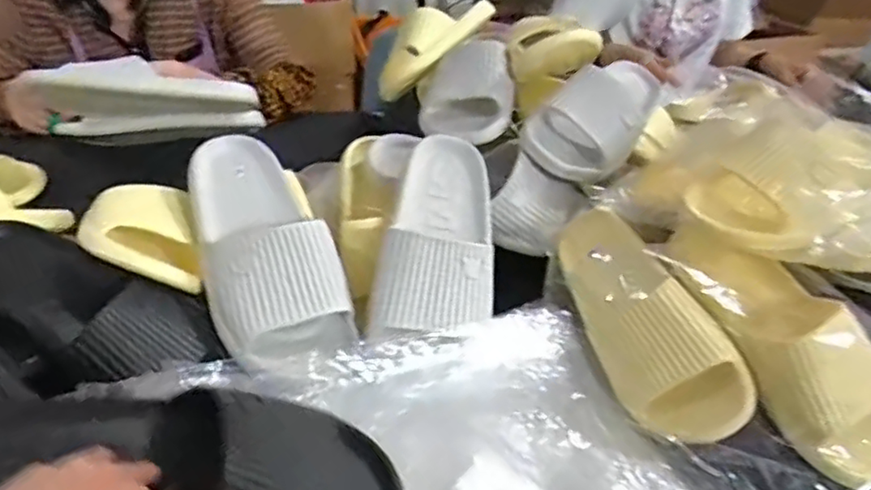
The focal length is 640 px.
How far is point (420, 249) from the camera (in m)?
0.564
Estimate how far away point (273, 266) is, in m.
0.529
